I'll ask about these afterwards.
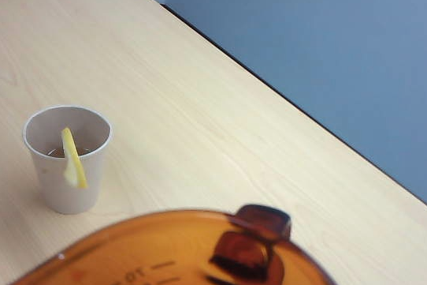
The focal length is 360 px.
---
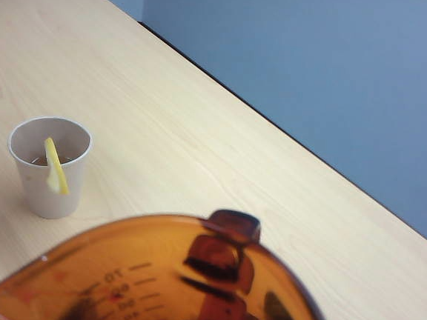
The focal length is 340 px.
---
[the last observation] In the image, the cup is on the left.
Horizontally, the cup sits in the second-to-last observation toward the left.
